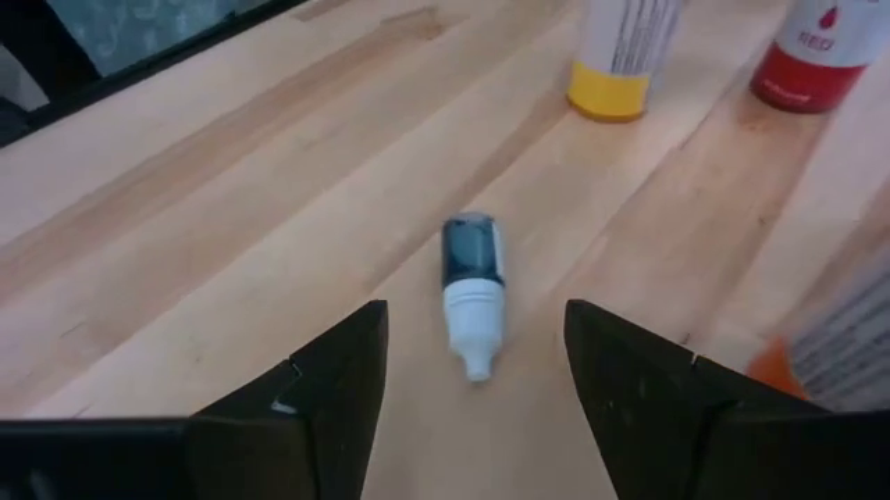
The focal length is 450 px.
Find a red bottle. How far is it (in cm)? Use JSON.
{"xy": [825, 56], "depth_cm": 16.9}
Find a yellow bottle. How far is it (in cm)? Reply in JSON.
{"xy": [619, 56], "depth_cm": 16.9}
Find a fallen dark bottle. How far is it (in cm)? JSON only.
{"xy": [472, 290], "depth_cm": 12.4}
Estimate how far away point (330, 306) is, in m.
0.142
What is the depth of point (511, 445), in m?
0.114
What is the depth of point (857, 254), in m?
0.143
